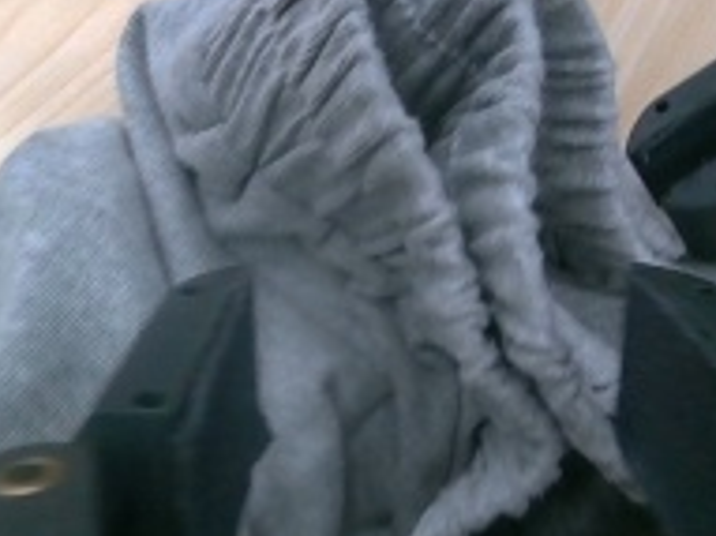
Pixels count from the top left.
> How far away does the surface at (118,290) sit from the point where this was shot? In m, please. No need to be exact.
about 0.14 m
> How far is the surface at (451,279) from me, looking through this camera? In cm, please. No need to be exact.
about 11 cm
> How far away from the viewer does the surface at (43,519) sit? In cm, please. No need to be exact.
about 6 cm
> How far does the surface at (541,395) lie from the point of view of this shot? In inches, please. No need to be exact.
about 5 in
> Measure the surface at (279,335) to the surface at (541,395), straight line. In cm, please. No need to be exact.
about 5 cm
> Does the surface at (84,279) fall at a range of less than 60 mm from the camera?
no
